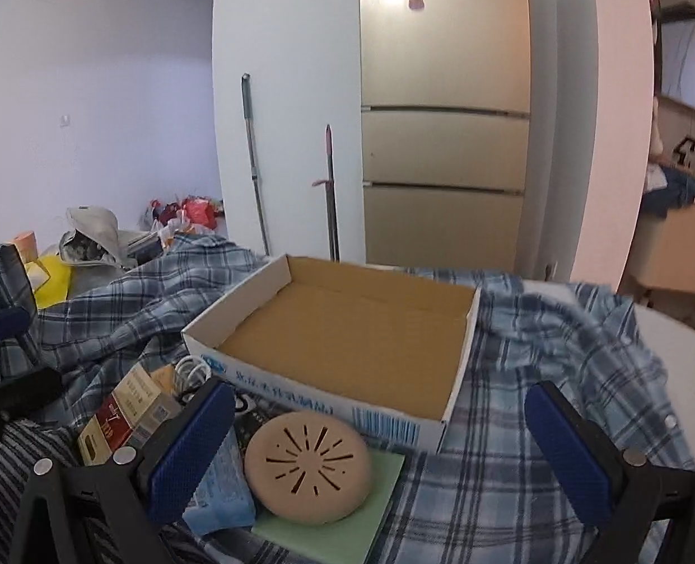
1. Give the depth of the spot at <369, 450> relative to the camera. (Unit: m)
0.222 meters
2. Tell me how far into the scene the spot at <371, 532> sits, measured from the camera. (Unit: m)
0.160 meters
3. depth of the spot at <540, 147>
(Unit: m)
1.287 meters
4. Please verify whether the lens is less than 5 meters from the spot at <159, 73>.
yes
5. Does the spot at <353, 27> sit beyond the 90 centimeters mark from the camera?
yes
